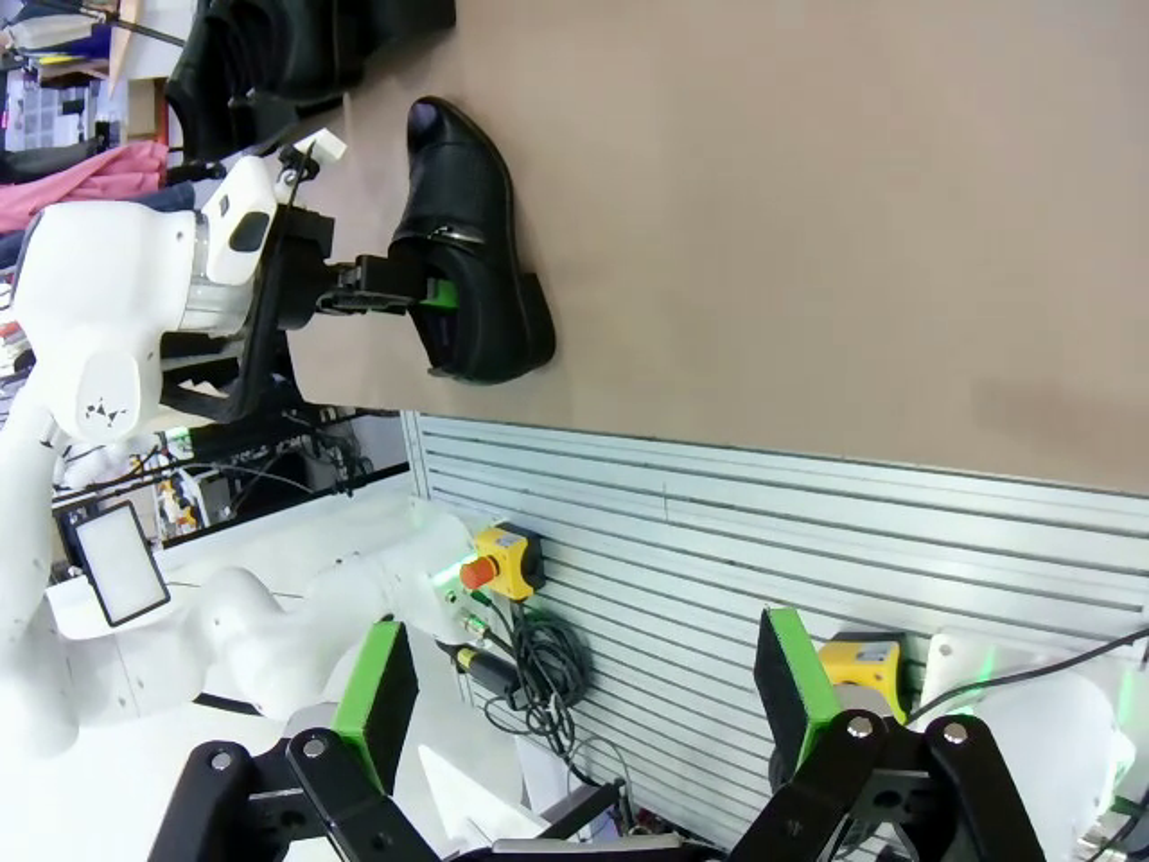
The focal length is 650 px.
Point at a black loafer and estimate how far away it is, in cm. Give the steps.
Position in the image: (456, 225)
Endpoints: (411, 254), (514, 225)
Apparent size = sqrt((514 - 411)^2 + (254 - 225)^2) = 107 px
Actual size ≈ 8.6 cm
Distance = focal length * actual size / apparent size = 650 * 8.6 / 107 = 52.2 cm
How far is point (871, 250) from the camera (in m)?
0.327
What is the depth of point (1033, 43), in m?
0.222
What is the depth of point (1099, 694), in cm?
35.9
